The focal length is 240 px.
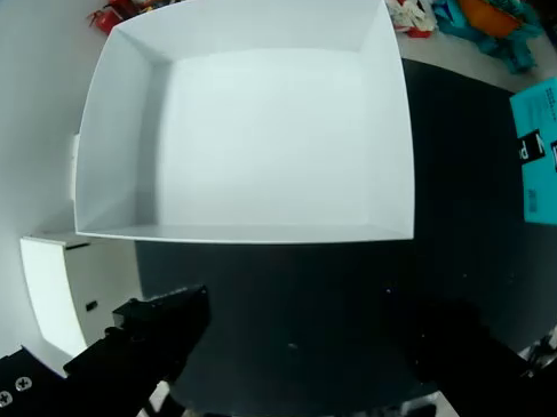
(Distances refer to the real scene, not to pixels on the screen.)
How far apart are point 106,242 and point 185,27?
42.94 inches

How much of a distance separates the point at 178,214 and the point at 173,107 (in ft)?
0.58

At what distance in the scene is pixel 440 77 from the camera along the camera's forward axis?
1.060 feet

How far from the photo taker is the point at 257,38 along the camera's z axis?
311 mm

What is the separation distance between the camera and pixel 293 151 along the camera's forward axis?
341 millimetres

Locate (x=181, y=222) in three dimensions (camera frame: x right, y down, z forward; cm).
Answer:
(-15.1, 2.1, 35.3)

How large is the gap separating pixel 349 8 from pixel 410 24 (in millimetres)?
1235

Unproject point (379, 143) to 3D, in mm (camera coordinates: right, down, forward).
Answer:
(124, -82, 274)

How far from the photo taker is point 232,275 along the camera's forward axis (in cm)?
35.0

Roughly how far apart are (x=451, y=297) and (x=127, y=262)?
1212 mm

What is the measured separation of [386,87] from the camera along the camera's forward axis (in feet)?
0.78

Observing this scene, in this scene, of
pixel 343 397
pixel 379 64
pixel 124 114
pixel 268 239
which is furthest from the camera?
pixel 343 397

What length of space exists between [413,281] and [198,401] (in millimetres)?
484

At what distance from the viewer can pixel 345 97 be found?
33.4 cm

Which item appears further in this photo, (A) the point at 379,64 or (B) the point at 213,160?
(B) the point at 213,160

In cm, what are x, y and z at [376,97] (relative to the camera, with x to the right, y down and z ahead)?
(12.5, -14.5, 27.1)

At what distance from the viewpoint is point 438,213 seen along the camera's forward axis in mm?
329

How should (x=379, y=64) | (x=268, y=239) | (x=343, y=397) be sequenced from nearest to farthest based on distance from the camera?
(x=268, y=239), (x=379, y=64), (x=343, y=397)

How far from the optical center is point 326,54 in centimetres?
33.4

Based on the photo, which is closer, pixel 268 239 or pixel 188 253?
pixel 268 239

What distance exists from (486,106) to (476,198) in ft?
0.66

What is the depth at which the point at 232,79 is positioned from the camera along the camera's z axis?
34.4 centimetres

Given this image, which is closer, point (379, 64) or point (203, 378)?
point (379, 64)
